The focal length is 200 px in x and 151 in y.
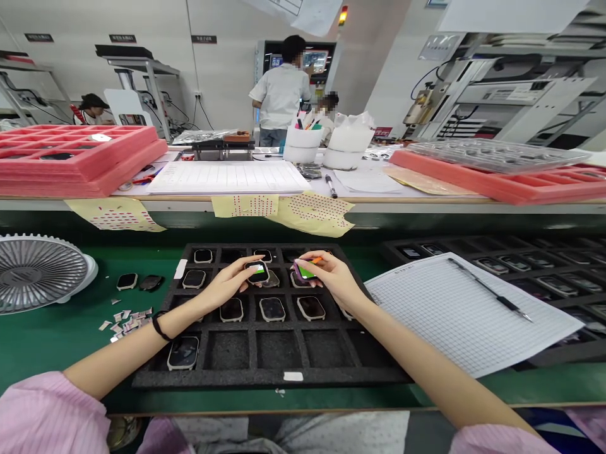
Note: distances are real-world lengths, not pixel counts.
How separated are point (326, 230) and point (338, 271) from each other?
0.505 feet

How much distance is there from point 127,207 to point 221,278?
0.26 metres

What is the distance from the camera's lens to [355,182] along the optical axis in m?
0.47

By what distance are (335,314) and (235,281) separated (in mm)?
190

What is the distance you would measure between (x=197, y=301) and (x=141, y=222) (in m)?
0.25

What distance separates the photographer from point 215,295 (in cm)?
26.4

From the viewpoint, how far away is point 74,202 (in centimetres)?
27.0

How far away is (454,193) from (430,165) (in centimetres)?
14.5

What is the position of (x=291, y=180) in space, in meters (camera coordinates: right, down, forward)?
(-0.025, -0.125, 0.421)

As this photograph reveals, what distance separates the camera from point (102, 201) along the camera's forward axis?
0.28 meters

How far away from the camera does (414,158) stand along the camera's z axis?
1.987ft

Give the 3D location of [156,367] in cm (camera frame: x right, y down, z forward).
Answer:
(-18.6, 24.3, 21.7)

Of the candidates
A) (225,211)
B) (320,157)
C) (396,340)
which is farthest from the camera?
(320,157)

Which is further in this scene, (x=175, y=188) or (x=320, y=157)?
(x=320, y=157)

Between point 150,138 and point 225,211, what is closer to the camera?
point 225,211

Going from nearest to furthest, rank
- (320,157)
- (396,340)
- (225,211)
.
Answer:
(396,340) < (225,211) < (320,157)

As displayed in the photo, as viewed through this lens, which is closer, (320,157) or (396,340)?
(396,340)

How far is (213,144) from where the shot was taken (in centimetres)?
47.6

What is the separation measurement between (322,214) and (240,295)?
0.852 feet

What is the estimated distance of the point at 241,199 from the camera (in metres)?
0.35

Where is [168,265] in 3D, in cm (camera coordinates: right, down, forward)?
(-33.3, 12.8, 43.6)

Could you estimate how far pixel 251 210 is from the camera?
38.0 centimetres

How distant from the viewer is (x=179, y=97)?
7.258 feet
